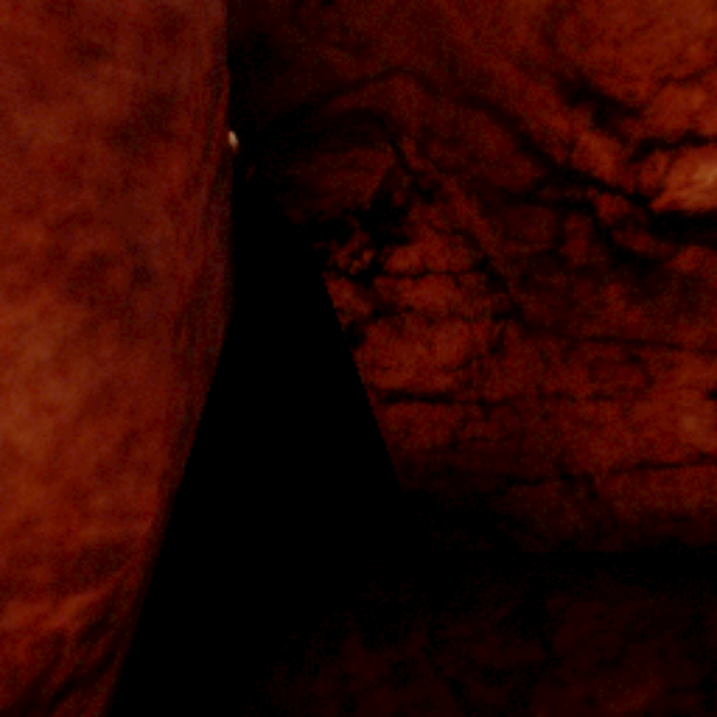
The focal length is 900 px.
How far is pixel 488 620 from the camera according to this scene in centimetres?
698

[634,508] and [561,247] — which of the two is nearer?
[561,247]

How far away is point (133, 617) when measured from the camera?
4970 mm

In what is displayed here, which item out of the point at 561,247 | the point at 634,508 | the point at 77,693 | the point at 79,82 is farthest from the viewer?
the point at 634,508

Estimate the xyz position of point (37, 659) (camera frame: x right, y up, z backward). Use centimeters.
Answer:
(-126, -117, -382)

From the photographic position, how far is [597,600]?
22.5 feet

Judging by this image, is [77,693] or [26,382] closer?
[26,382]

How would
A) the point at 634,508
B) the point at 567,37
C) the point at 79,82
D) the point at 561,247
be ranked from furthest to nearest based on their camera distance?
the point at 634,508
the point at 561,247
the point at 567,37
the point at 79,82

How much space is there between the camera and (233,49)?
6.78 metres

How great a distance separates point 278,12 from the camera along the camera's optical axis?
6.51 metres

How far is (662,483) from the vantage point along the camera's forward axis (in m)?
7.28

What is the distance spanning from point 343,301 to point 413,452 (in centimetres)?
142

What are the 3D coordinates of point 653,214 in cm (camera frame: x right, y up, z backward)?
(206, 101, -601)

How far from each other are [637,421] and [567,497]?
952mm

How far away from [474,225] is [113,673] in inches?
151

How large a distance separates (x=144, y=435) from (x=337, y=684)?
12.0 ft

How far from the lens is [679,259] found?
20.1 ft

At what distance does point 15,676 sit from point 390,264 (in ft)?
13.5

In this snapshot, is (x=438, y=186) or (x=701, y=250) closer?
(x=701, y=250)

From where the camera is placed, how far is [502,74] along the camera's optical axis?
19.6ft

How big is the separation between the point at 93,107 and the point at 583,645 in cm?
510

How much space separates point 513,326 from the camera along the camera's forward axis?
7.00 m

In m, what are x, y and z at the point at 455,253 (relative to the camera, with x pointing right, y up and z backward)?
(0.76, 0.84, -6.83)
